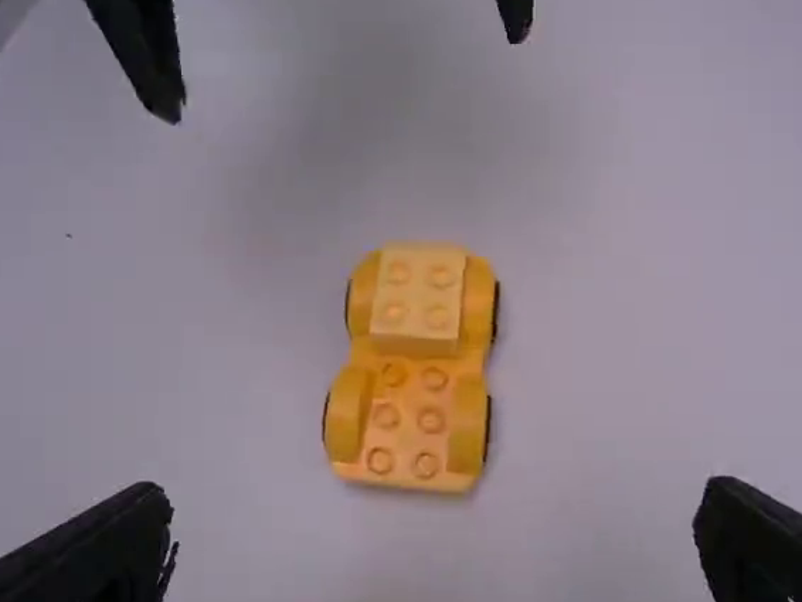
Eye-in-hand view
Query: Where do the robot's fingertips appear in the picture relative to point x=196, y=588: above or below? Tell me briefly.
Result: In the picture, the robot's fingertips are above point x=196, y=588.
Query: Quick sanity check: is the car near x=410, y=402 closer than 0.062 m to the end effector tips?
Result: no
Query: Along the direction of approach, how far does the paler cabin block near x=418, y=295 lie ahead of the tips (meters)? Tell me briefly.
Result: 0.114 m or so.
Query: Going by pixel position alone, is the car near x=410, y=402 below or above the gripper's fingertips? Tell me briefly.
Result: In the picture, the car near x=410, y=402 is above the gripper's fingertips.
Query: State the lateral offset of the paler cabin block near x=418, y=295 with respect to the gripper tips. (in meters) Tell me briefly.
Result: For the paler cabin block near x=418, y=295: 0.006 m left.
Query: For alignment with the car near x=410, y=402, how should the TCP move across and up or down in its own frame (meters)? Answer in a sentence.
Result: In the gripper's own frame, pointing the fingers straight at the car near x=410, y=402 calls for a shift of 0.009 m left and 0.045 m down.
